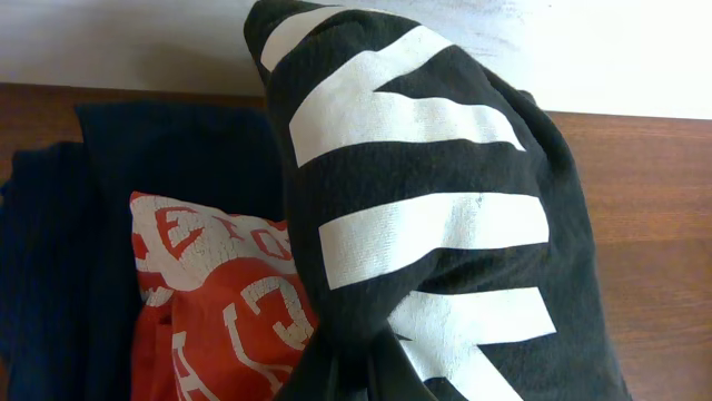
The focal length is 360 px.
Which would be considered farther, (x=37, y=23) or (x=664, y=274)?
(x=664, y=274)

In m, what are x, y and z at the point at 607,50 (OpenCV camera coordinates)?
(0.218, -0.131, 0.310)

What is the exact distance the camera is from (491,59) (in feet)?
1.00

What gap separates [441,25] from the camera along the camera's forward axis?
0.26m

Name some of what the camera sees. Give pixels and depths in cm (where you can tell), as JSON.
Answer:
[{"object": "dark navy garment", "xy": [67, 223], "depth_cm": 20.5}, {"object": "lettered shirt", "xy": [433, 212]}]

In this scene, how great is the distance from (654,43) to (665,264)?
218 millimetres

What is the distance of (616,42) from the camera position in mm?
302

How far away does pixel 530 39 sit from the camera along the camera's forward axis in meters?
0.29

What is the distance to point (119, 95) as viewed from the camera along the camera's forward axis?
283 mm

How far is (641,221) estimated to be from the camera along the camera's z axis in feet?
1.25

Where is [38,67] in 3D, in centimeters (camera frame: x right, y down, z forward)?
(-23.1, -9.8, 26.0)

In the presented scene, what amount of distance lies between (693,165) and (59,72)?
64.9 cm

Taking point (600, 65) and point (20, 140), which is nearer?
point (20, 140)

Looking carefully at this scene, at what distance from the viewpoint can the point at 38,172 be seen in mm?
205

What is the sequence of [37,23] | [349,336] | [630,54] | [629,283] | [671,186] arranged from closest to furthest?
[349,336] → [37,23] → [630,54] → [629,283] → [671,186]

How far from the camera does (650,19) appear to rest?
280 millimetres

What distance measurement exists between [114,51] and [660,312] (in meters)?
0.52

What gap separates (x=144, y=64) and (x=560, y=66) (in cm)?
34.9
